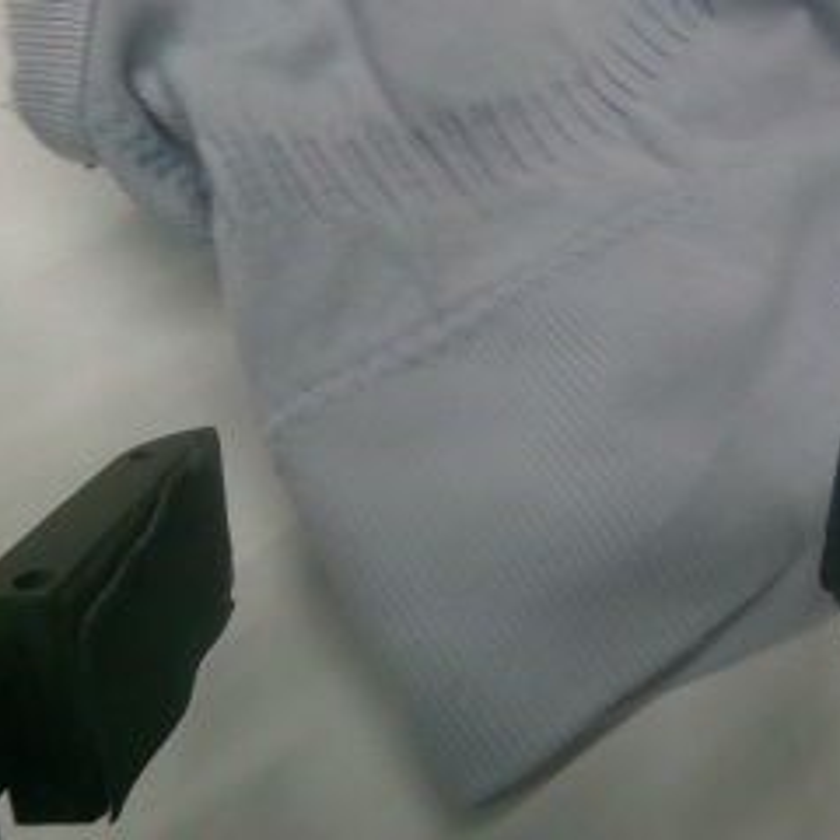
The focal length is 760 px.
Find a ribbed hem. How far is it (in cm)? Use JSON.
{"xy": [40, 43], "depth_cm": 10.5}
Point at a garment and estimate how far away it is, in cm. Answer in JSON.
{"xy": [624, 236], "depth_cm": 12.8}
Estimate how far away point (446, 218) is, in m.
0.12
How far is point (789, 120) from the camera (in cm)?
15.1
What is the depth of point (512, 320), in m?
0.11
